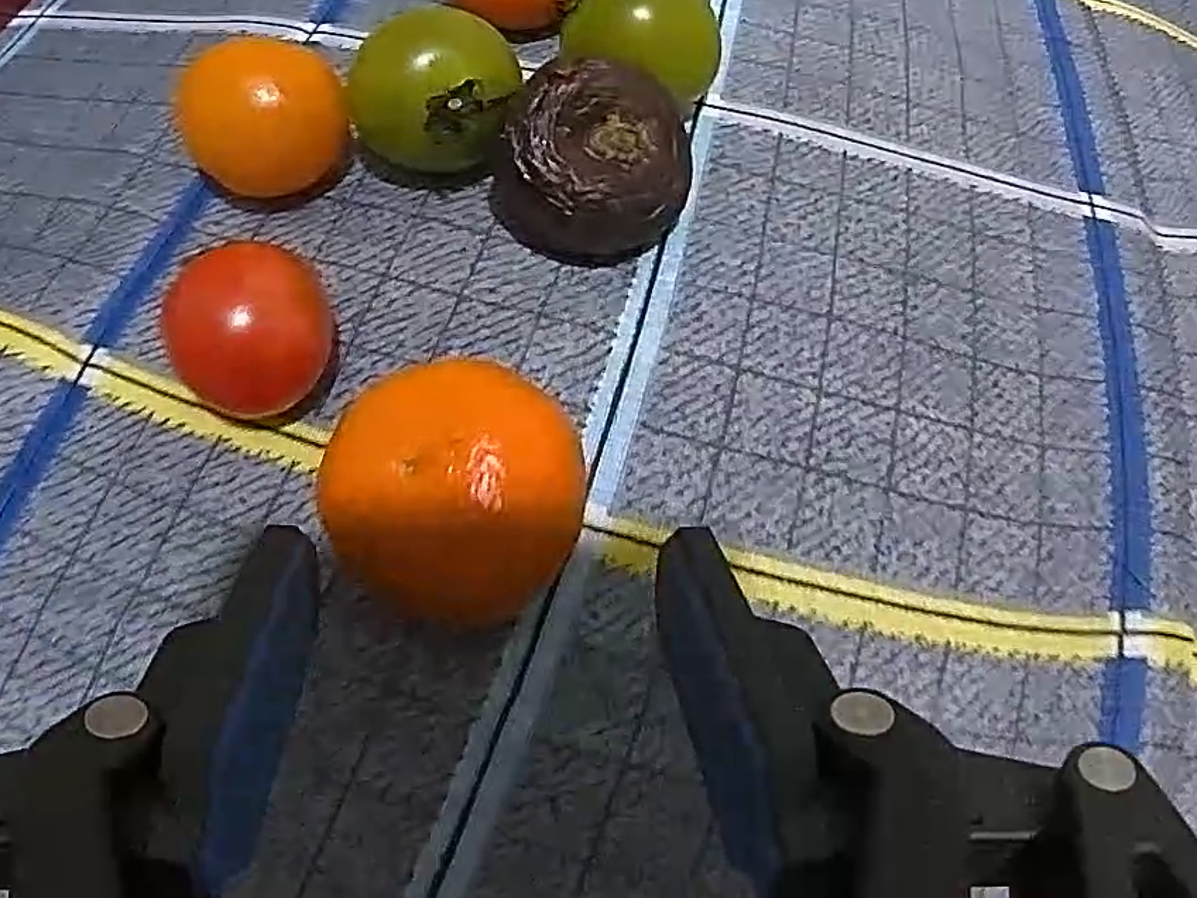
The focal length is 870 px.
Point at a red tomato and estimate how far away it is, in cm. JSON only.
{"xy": [247, 326], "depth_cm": 14.1}
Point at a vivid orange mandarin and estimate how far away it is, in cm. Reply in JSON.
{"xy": [449, 487], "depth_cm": 11.4}
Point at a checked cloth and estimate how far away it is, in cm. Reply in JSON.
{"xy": [913, 242], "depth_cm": 17.1}
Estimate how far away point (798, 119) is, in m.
0.194
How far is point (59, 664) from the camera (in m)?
0.131
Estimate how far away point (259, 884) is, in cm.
11.0
